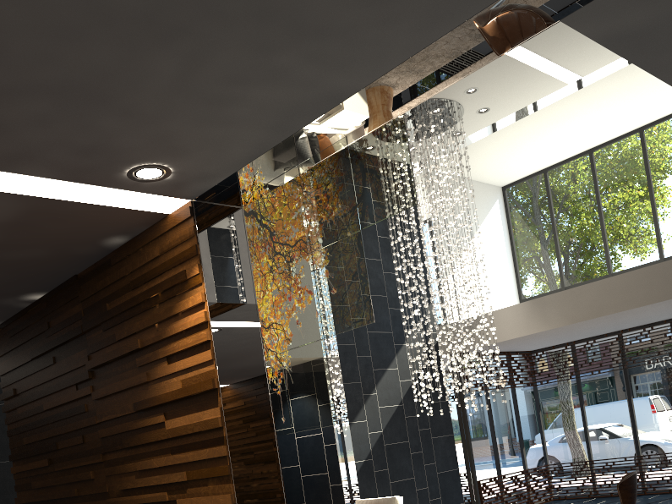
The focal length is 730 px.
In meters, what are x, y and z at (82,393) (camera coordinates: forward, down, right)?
(4.44, 0.86, -1.58)

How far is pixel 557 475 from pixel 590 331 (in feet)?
9.59

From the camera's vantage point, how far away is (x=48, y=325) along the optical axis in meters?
4.85

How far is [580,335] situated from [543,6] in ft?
34.1

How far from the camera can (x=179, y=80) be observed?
266cm

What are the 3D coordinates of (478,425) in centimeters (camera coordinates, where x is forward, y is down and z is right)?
(1199, 286, 241)

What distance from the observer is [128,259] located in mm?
4120

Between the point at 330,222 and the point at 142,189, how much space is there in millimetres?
1550

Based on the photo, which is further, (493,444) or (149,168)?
(493,444)

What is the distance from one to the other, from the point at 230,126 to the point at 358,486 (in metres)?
7.66

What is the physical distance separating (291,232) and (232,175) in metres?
1.57

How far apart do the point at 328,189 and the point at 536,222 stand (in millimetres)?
9776

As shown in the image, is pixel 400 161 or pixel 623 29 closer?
pixel 623 29

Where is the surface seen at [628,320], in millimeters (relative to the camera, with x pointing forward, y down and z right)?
(11254, 1042, 4453)

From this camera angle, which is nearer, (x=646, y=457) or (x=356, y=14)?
(x=356, y=14)

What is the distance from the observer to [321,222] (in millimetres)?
4836

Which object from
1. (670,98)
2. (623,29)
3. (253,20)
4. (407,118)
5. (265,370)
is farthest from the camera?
(670,98)

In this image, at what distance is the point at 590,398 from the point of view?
498 inches

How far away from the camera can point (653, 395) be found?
39.0 feet

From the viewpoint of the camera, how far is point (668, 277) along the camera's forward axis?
31.9 feet

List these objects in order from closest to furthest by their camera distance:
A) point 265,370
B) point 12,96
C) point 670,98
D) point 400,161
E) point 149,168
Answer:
point 12,96 → point 149,168 → point 265,370 → point 400,161 → point 670,98

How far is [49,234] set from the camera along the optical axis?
12.6 feet

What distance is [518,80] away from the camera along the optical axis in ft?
34.2
